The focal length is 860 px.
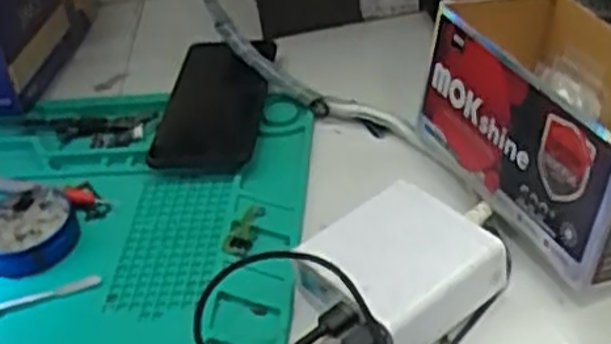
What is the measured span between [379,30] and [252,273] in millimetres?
301

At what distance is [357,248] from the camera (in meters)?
0.49

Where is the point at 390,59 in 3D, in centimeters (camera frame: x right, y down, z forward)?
(7.2, -9.5, 72.7)

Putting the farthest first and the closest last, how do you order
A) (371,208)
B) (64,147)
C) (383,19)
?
(383,19), (64,147), (371,208)

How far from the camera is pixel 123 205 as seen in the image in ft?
1.96

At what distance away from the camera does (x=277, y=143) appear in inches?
25.24

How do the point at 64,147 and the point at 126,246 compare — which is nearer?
the point at 126,246

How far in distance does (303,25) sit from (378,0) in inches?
2.91

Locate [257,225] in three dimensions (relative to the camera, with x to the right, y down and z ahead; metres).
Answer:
(-0.031, 0.034, 0.566)

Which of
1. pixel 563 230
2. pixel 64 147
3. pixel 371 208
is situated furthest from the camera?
pixel 64 147

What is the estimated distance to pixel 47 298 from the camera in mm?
539

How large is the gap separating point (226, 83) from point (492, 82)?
30.5cm

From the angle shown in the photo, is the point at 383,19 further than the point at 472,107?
Yes

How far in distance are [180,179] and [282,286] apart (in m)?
0.14

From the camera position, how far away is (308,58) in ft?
2.49

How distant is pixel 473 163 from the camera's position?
0.53 m

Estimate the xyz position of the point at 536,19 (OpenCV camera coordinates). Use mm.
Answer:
(158, -104, 580)

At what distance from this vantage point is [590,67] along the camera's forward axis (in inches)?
21.97

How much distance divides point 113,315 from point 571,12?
1.146 ft

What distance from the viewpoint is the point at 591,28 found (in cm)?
55.1

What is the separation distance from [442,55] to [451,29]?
0.070ft

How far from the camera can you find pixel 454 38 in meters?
0.52

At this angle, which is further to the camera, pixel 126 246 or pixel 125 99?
pixel 125 99
